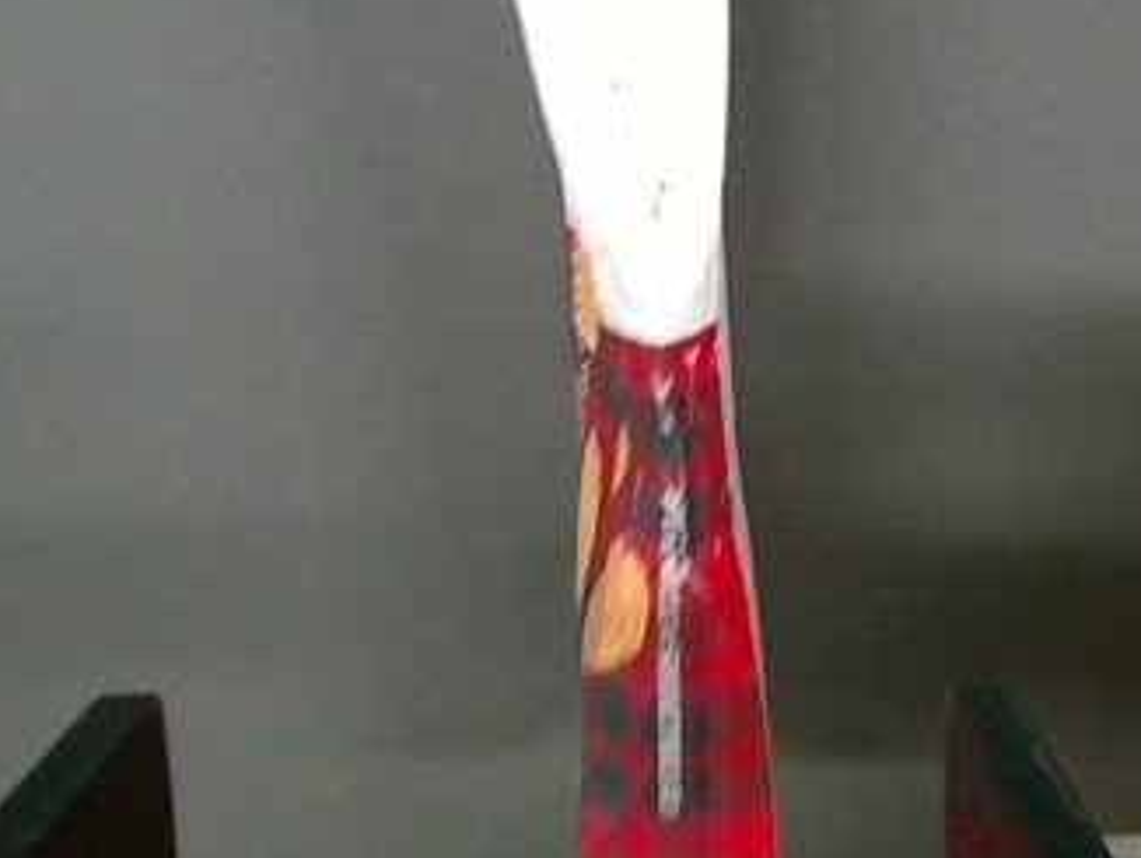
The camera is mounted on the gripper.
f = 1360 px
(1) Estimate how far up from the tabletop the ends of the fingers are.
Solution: I'd estimate 185 millimetres.
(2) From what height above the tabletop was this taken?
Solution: It's 330 millimetres up.
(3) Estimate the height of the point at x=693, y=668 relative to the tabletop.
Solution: Its height is 107 millimetres.
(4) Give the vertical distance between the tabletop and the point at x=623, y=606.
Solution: It's 105 millimetres up.
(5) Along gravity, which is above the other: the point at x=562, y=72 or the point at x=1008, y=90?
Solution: The point at x=562, y=72 is higher.
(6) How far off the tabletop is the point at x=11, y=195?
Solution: It's 0 millimetres up.
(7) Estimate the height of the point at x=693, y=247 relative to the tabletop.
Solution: Its height is 107 millimetres.
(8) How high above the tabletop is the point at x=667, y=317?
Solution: Its height is 109 millimetres.
